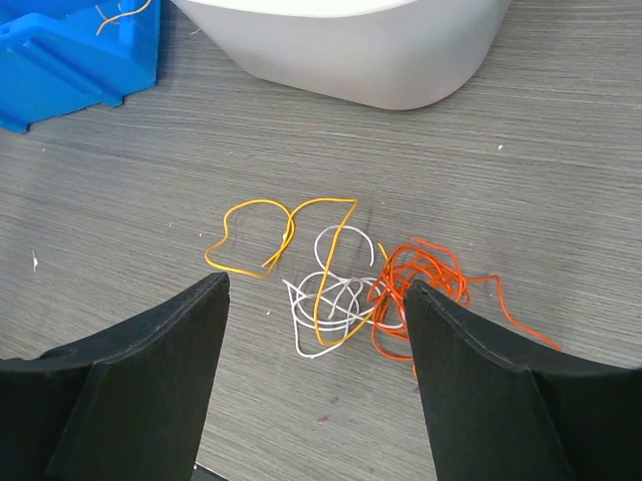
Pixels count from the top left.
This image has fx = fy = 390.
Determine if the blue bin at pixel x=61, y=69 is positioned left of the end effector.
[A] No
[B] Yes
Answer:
B
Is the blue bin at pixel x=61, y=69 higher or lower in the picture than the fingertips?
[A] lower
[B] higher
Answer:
B
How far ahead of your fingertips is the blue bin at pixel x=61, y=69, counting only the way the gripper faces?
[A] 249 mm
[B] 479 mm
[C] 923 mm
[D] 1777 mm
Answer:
A
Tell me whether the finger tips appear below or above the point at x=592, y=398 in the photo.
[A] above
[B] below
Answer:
A
